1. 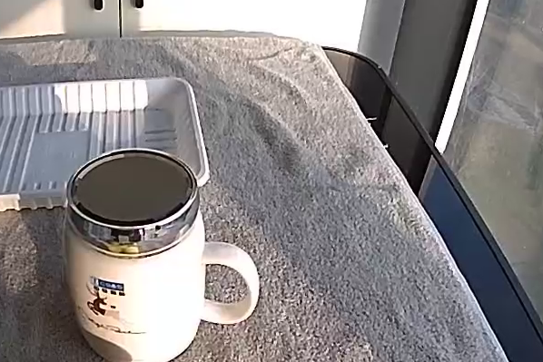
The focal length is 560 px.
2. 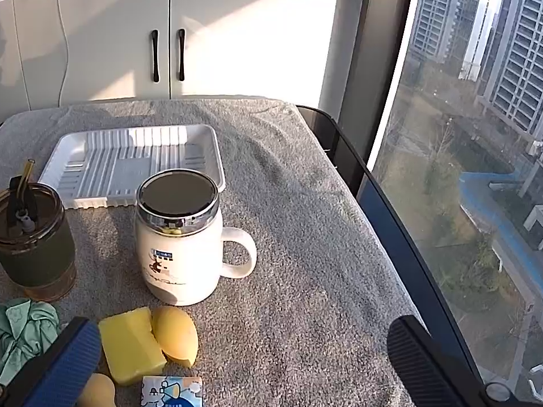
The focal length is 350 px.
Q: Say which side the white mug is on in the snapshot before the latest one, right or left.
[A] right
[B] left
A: B
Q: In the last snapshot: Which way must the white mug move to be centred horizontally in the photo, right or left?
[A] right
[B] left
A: A
